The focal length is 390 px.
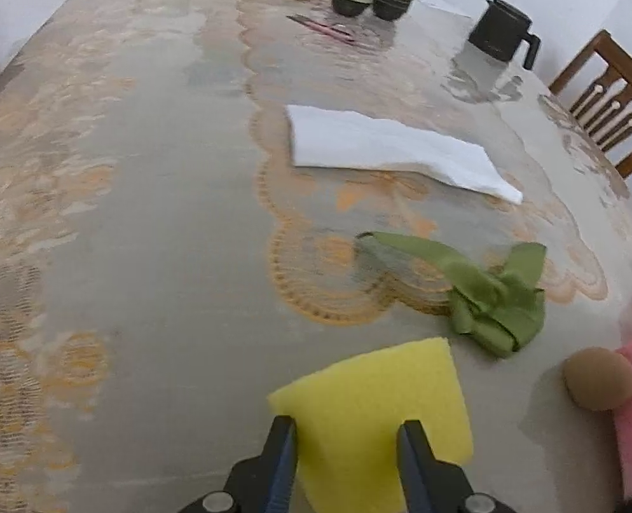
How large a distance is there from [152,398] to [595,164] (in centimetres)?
59.8

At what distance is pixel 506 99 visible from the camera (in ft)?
1.525

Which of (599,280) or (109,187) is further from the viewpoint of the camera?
(599,280)

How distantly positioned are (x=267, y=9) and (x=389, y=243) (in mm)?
413

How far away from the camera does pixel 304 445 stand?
10.9 cm

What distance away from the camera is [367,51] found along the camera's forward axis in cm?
41.8

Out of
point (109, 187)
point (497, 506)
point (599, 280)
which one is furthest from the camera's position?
point (599, 280)

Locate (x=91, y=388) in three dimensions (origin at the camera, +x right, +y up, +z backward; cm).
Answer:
(-9.9, -5.3, -14.3)

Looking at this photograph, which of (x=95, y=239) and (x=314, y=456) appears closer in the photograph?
(x=314, y=456)

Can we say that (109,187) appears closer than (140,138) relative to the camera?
Yes

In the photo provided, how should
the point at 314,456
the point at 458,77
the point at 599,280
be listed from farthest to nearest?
the point at 458,77, the point at 599,280, the point at 314,456

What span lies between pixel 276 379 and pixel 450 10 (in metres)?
0.940

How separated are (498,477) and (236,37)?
1.460 ft

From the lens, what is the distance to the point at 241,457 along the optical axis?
0.467 feet

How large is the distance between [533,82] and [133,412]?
0.759m

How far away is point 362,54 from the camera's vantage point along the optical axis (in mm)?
407

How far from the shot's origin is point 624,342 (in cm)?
24.7

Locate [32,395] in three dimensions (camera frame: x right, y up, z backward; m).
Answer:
(-0.129, -0.054, -0.133)

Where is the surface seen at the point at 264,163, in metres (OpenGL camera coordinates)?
(-0.034, 0.061, -0.249)

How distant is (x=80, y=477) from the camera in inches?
4.69

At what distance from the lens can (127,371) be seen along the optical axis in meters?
0.152

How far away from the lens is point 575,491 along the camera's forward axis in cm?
16.0

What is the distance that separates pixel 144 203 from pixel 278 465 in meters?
0.173
